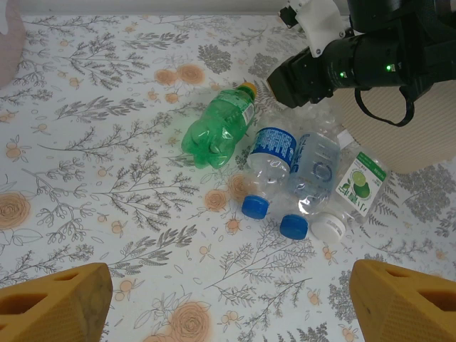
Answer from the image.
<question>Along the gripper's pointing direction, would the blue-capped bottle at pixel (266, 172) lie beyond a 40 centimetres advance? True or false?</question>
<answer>false</answer>
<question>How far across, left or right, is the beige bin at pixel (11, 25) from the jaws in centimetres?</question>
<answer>left by 25.2 centimetres</answer>
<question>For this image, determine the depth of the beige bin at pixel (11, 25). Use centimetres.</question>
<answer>32.3 centimetres</answer>
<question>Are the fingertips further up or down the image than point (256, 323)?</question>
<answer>up</answer>
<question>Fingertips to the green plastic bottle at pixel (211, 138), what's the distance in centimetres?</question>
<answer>23.5 centimetres</answer>
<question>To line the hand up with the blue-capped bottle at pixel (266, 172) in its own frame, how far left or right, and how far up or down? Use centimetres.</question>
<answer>right by 4.7 centimetres and down by 7.8 centimetres</answer>
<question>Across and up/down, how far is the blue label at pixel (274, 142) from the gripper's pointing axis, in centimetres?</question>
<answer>right by 5.7 centimetres and down by 4.7 centimetres</answer>
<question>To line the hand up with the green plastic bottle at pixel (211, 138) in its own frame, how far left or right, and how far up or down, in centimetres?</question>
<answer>left by 2.0 centimetres and down by 3.1 centimetres</answer>
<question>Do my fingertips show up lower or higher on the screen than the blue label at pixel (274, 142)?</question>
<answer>lower</answer>
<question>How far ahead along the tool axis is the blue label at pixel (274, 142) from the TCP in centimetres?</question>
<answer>26.5 centimetres</answer>
